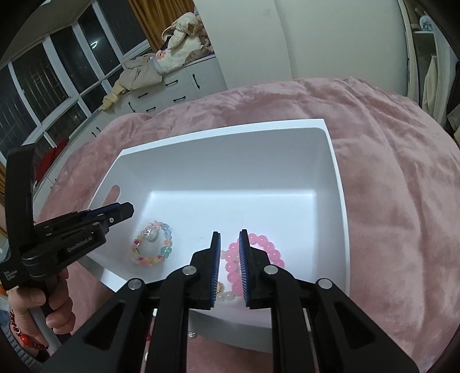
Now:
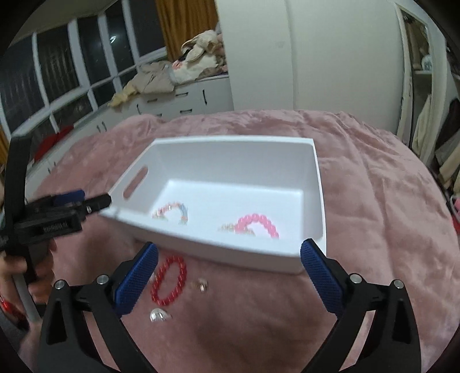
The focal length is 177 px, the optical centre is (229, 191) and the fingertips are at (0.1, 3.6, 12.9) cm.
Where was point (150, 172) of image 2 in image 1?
[123, 189]
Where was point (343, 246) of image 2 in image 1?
[371, 275]
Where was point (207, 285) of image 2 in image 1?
[196, 334]
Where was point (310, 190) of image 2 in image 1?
[326, 191]
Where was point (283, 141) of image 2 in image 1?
[284, 127]
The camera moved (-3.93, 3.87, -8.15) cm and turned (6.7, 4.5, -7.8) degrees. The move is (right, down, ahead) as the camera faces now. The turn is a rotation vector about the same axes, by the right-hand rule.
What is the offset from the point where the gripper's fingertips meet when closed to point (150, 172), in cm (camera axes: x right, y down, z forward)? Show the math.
In image 1: (123, 189)
Lens distortion: too large to triangulate
Depth ≈ 32.1 cm
Right of the camera ≈ -15.6 cm
Down from the camera ≈ -3.7 cm
From the fingertips = (right, down, depth) - fingertips = (-15.6, -3.7, 32.1) - (0.1, 3.6, 12.9) = (-15.7, -7.3, 19.2) cm
Would closing now pinch that exact spot? no
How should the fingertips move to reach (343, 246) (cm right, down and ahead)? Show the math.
In image 1: (371, 275)
Lens distortion: too large to triangulate
Depth ≈ 20.2 cm
Right of the camera ≈ 15.9 cm
Down from the camera ≈ 7.8 cm
From the fingertips = (right, down, depth) - fingertips = (15.9, 7.8, 20.2) - (0.1, 3.6, 12.9) = (15.8, 4.2, 7.3) cm
Would closing now pinch that exact spot? no
